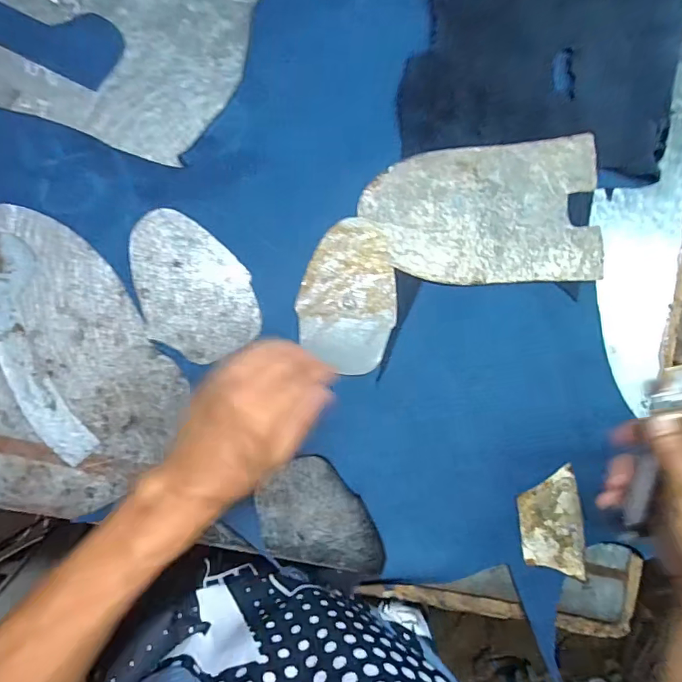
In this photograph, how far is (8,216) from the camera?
422 mm

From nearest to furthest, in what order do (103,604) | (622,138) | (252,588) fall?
1. (103,604)
2. (252,588)
3. (622,138)

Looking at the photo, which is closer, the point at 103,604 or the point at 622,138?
the point at 103,604

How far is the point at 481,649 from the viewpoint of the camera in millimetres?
1421

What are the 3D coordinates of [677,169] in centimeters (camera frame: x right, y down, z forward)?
(36.7, -18.7, 51.2)

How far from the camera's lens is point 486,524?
1.535 ft

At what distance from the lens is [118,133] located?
0.437 meters

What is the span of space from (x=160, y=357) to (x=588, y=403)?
43.2 centimetres

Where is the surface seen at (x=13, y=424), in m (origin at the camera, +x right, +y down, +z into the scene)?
(-0.291, 0.074, 0.418)

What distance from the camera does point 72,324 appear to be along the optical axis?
0.429m

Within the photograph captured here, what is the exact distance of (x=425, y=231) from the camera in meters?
0.468

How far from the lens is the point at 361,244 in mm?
458

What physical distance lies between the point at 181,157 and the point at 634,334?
1.620ft

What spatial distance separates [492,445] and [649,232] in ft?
0.955

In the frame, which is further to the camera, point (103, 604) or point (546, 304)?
point (546, 304)

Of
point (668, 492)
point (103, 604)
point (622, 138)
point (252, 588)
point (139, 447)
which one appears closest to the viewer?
point (103, 604)

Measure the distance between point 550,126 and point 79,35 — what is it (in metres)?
0.465

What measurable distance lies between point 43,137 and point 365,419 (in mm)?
392

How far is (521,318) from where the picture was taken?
481 millimetres

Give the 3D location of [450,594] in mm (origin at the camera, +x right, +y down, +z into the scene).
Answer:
(109, 251, 466)

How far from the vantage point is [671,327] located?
20.08 inches

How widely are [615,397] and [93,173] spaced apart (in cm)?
56.2

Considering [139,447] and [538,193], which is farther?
[538,193]
